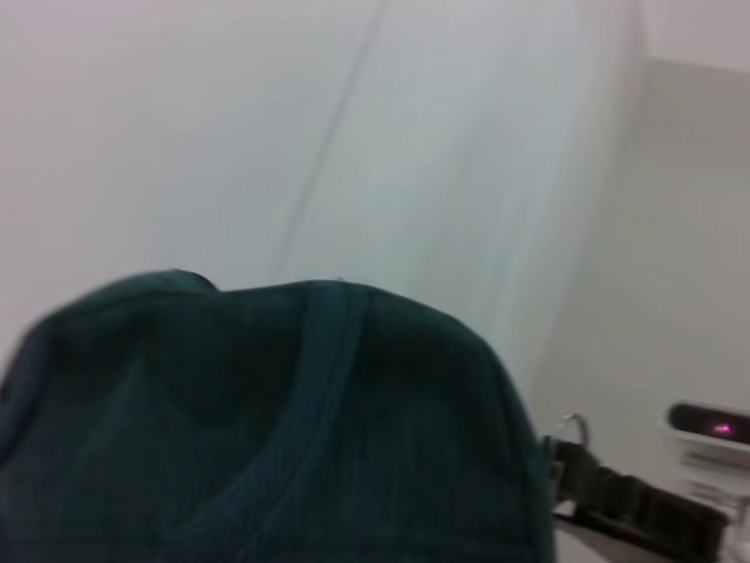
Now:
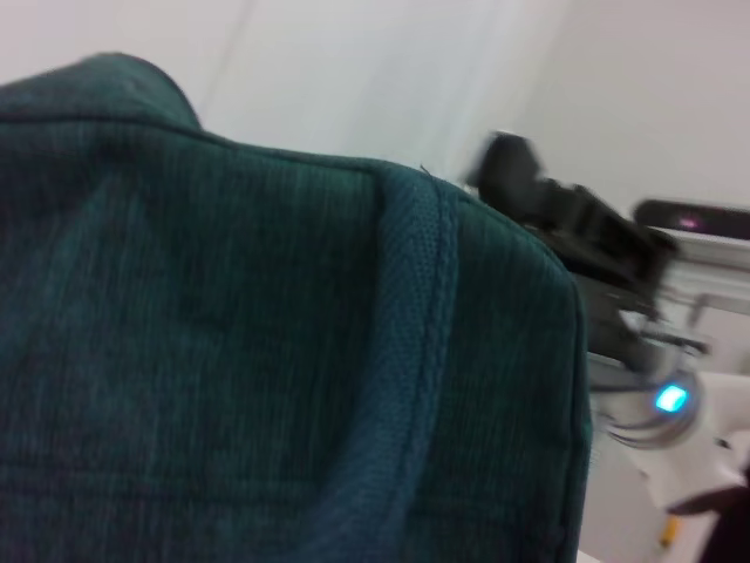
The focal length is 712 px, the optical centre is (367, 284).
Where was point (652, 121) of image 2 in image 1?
[684, 277]
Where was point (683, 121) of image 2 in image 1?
[715, 276]
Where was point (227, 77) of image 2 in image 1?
[273, 258]
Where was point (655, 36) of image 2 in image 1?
[678, 200]
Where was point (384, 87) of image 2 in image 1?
[415, 258]
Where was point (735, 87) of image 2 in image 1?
out of view
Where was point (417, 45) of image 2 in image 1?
[444, 221]
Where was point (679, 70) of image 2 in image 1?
[705, 229]
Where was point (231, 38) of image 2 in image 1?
[276, 227]
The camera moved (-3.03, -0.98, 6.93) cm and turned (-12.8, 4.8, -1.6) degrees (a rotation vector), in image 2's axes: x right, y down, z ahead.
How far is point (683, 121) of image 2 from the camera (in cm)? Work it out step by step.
In image 1: (715, 276)
Lens distortion: small
Corrected for the turn = (715, 276) rotated by (12.8, -4.8, 1.6) degrees = (654, 126)
Shift in x = 654 - 683 = -29 px
Pixels from centre = 654 - 367 = 287 px
Depth = (focal length × move right - pixels from centre × move ahead) / shift = (712 × (-3.03) - 287 × 6.93) / (-29) = (-2157.36 - 1988.91) / (-29) = -4146.27 / (-29) = 143.0 cm
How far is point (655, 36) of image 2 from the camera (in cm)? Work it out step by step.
In image 1: (678, 200)
Lens distortion: small
Corrected for the turn = (678, 200) rotated by (12.8, -4.8, 1.6) degrees = (627, 45)
Shift in x = 627 - 655 = -28 px
Pixels from centre = 627 - 367 = 260 px
Depth = (focal length × move right - pixels from centre × move ahead) / shift = (712 × (-3.03) - 260 × 6.93) / (-28) = (-2157.36 - 1801.8) / (-28) = -3959.16 / (-28) = 141.4 cm
